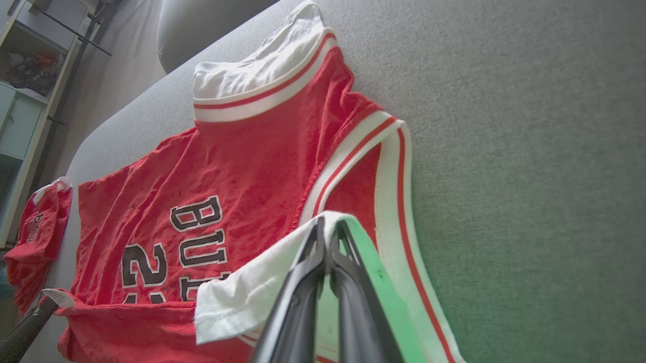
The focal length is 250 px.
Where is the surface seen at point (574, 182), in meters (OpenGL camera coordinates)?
(0.128, -0.001, -0.124)

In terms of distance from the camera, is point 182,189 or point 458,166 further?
point 182,189

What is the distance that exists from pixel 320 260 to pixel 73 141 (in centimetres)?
230.7

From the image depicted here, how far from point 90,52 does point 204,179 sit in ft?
9.57

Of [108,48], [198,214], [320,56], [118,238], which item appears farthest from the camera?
[108,48]

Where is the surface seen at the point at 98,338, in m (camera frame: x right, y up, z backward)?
(-0.217, -0.152, -0.233)

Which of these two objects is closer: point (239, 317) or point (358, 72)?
point (239, 317)

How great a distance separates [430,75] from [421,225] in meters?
0.11

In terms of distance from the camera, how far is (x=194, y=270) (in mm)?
213

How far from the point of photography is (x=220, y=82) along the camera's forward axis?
9.09 inches

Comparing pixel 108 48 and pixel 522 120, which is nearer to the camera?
pixel 522 120

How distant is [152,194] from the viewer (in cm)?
26.7

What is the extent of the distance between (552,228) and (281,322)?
0.455ft

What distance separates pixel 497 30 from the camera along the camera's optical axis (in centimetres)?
16.7

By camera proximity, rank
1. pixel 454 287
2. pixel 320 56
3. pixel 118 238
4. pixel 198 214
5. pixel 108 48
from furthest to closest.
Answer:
pixel 108 48 → pixel 118 238 → pixel 198 214 → pixel 320 56 → pixel 454 287

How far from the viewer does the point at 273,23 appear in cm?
29.0

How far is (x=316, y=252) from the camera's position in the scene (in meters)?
0.08

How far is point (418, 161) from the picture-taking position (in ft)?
0.53

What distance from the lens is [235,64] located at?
24.1 centimetres

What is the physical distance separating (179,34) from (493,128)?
595mm

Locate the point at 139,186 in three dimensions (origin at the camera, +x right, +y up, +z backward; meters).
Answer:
(-0.208, -0.006, -0.284)

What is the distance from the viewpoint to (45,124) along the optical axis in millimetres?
1774

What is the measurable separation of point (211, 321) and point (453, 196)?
157mm
